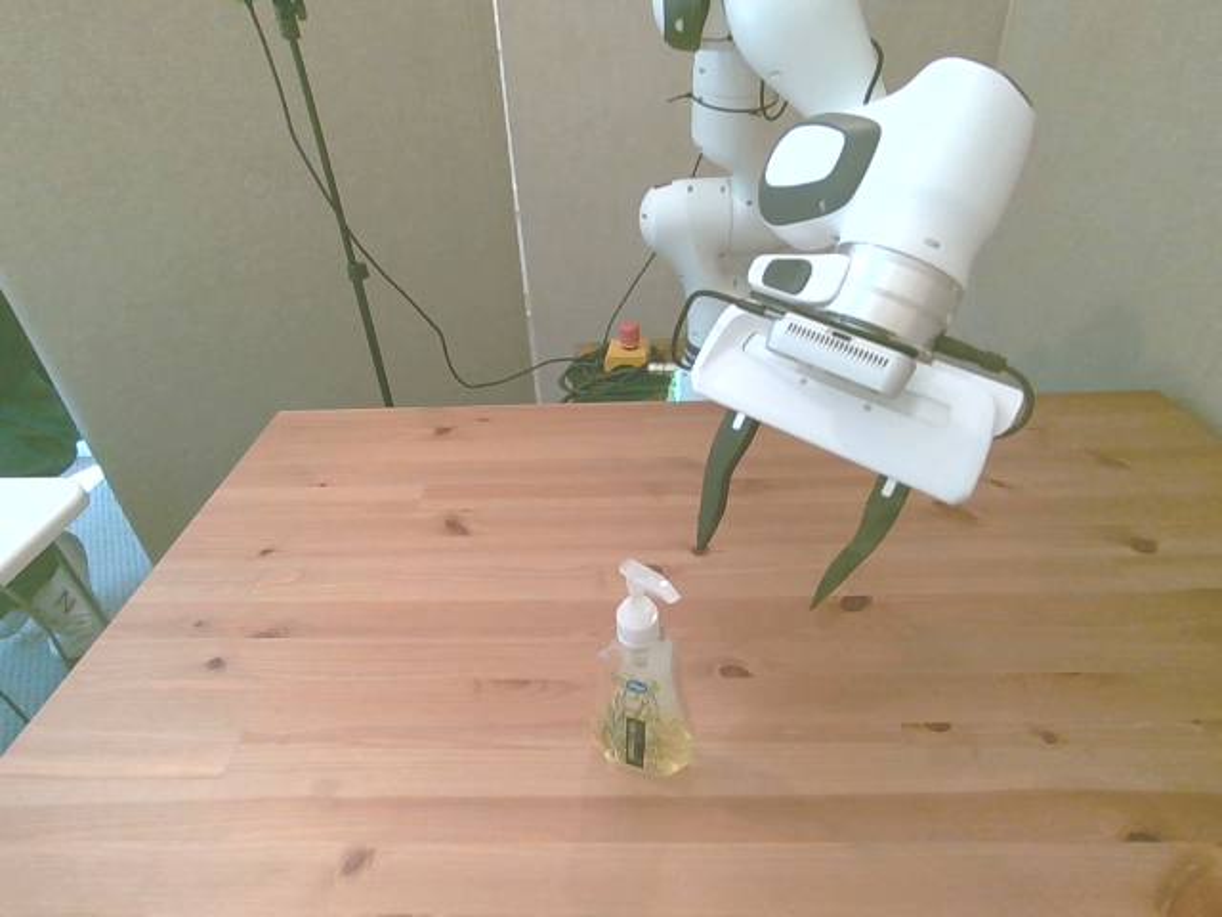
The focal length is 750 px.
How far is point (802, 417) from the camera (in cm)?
48.8
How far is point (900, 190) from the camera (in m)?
0.451
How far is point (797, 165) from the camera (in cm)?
50.7
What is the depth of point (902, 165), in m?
0.452
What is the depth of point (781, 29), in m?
0.623
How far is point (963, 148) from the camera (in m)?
0.437
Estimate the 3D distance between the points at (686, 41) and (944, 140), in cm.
46.4
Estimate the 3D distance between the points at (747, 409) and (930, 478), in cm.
12.3
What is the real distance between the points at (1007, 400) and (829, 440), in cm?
10.5
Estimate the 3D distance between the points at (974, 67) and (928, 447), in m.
0.225
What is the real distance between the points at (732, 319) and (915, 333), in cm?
11.8
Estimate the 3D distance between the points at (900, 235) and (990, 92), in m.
0.094
